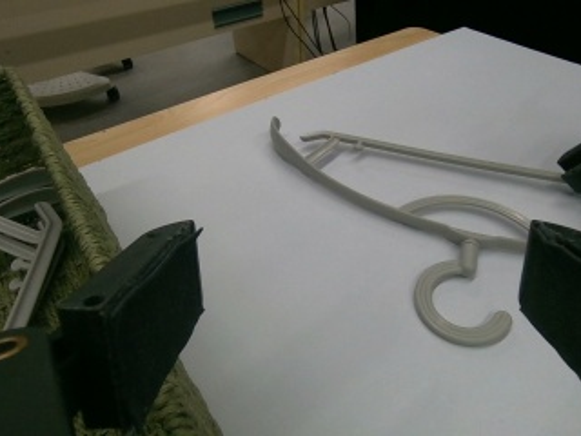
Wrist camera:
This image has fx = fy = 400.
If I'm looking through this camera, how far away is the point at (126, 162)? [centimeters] Approx. 40.4 cm
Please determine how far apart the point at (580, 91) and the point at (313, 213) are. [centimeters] Approx. 39.1 cm
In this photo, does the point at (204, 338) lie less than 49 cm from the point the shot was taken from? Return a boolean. True
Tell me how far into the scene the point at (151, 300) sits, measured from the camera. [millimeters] Approx. 75 mm
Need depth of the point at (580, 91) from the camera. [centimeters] Approx. 45.8 cm
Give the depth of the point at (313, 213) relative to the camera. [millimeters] Approx. 334 mm
